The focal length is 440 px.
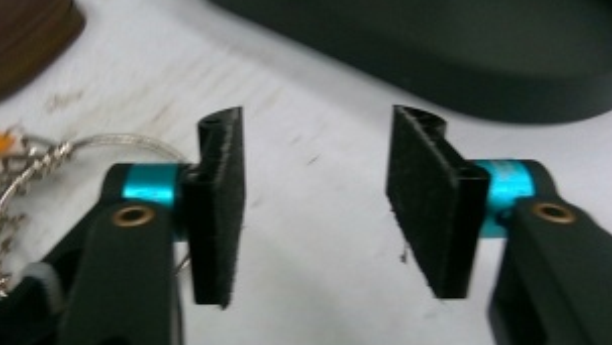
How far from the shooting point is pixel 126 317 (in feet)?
0.18

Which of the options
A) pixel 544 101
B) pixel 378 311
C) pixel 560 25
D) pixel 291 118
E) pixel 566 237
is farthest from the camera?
pixel 560 25

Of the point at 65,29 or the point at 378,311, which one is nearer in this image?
the point at 378,311

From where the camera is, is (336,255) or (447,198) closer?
(447,198)

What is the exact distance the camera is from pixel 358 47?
0.708ft

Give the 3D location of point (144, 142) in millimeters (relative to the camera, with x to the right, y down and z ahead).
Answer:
(-79, -15, 211)

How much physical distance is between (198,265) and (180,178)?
0.057ft

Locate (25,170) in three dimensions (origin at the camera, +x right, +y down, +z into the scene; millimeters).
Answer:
(-128, -1, 193)

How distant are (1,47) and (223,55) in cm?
12.0

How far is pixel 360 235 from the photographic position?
0.17 metres

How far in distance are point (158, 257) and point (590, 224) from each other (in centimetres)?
6.8

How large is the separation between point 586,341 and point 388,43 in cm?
16.8

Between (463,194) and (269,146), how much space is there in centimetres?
13.4

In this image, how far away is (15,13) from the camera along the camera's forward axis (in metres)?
0.24

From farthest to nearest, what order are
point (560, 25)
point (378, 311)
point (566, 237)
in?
1. point (560, 25)
2. point (378, 311)
3. point (566, 237)

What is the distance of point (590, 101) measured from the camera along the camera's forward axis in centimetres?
18.9

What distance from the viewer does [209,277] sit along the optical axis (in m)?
0.08

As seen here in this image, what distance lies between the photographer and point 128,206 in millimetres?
76

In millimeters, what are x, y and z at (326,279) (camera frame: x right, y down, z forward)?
(7, 39, 163)

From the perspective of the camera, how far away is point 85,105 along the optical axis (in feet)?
0.76

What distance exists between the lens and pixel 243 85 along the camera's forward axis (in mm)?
231

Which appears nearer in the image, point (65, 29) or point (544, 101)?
point (544, 101)

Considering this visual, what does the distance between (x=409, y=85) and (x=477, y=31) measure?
2.52 inches
